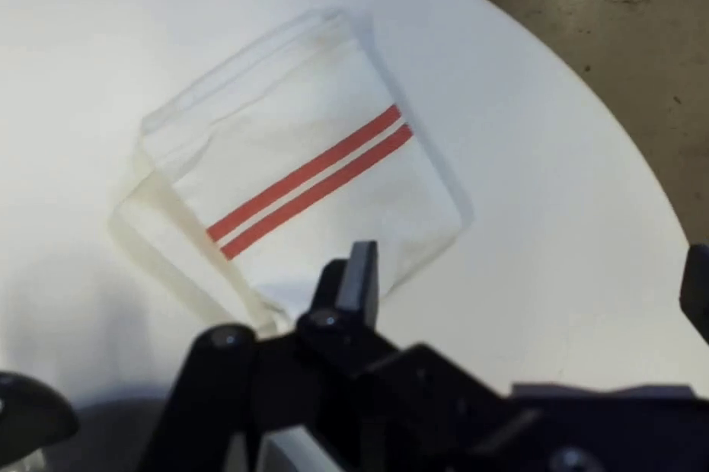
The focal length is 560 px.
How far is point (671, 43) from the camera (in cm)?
123.6
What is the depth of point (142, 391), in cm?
37.7
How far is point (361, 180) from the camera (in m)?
0.377
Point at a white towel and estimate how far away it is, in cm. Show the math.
Position in the image: (289, 173)
Endpoints: (149, 269), (403, 118)
Span in the image = √((403 - 149)² + (269 - 118)²) = 295 px
Physical span ≈ 19.2 cm
Distance = focal length × physical span / span in the image = 560 × 19.2 / 295 = 36.4 cm
